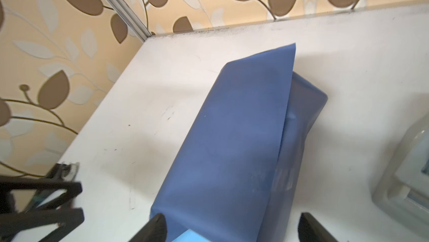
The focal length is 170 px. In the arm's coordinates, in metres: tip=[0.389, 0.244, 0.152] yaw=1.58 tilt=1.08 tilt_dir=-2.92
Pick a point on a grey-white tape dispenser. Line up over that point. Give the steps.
Grey-white tape dispenser: pixel (425, 183)
Going straight down, the gripper lands at: (256, 231)
Gap right in the image ≈ 0.146 m
Gap up in the image ≈ 0.035 m
Image right, in the arm's axes = (cos(yaw), sin(yaw)) = (cos(1.58), sin(1.58)) = (-0.009, 1.000)
Image up, in the arm's axes = (-sin(yaw), cos(yaw)) = (-1.000, -0.009)
Move = gap right × image right + gap up × image up = 0.146 × (-0.009, 1.000) + 0.035 × (-1.000, -0.009) = (-0.036, 0.146) m
Target = tip + move = (0.389, 0.244) + (-0.036, 0.146) = (0.353, 0.390) m
Distance to move = √((-0.036)² + 0.146²) = 0.150 m
Lined up to begin with (within 0.02 m)? 0.150 ≥ 0.02, so no
